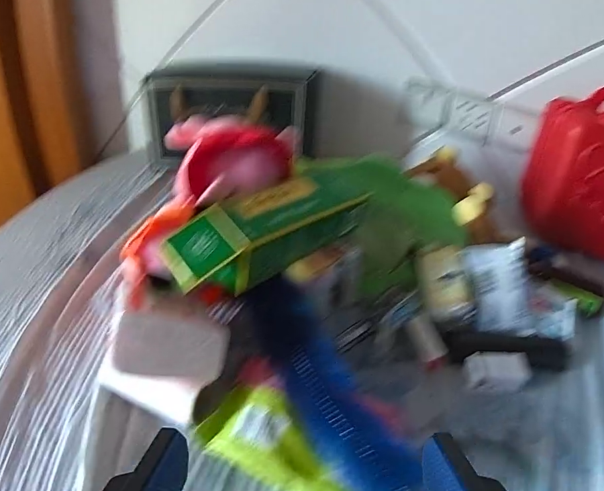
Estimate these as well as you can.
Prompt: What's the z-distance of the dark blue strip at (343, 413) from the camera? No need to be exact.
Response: The dark blue strip at (343, 413) sits about 28 cm away.

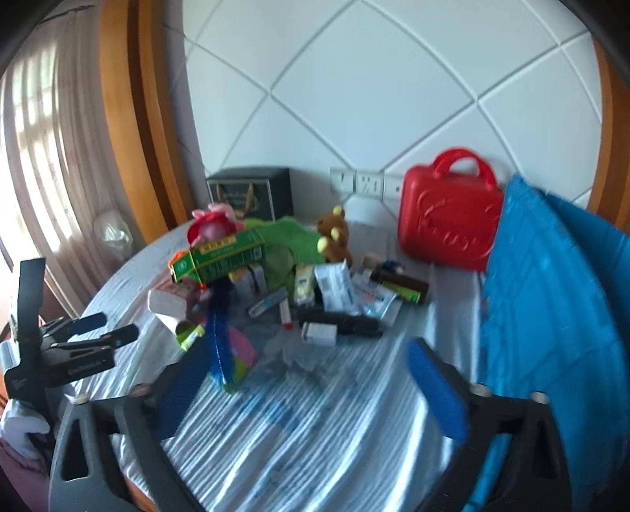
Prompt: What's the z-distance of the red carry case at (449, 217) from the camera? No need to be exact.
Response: The red carry case at (449, 217) sits about 47 cm away.

